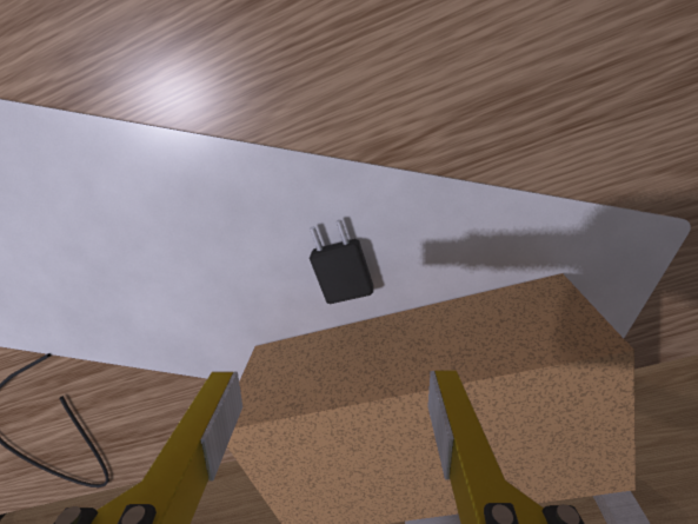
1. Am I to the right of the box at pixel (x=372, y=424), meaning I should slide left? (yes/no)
No.
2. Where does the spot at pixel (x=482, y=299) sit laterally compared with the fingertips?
With respect to the gripper tips, the lateral displacement of the spot at pixel (x=482, y=299) is 9.8 cm to the right.
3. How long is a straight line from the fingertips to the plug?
The distance separating the plug from the fingertips is 11.8 cm.
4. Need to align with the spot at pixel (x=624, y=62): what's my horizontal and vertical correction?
The horizontal and vertical correction to target the spot at pixel (x=624, y=62) is 15.9 cm to the right and 12.6 cm up.
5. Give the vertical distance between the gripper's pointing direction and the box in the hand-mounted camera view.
In the end effector's frame, the box's up/down displacement from the approach line is 7.9 cm down.
